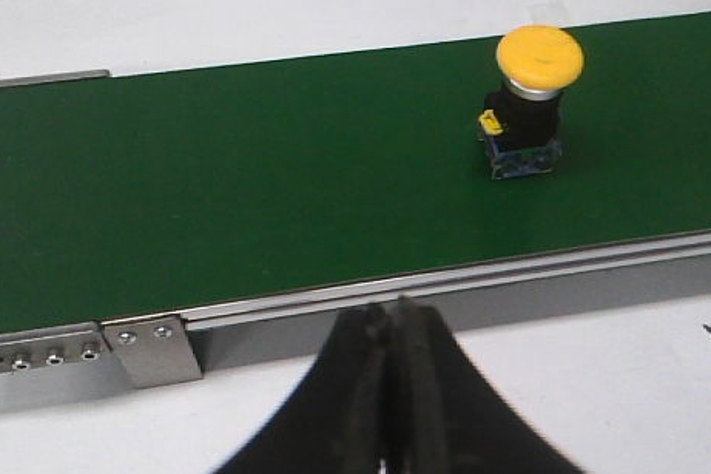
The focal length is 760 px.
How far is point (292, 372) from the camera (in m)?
0.399
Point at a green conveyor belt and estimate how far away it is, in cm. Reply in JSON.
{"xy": [130, 195], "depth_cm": 37.4}
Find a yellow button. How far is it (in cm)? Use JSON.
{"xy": [537, 56], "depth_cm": 34.6}
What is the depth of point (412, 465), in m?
0.072
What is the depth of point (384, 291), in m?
0.353
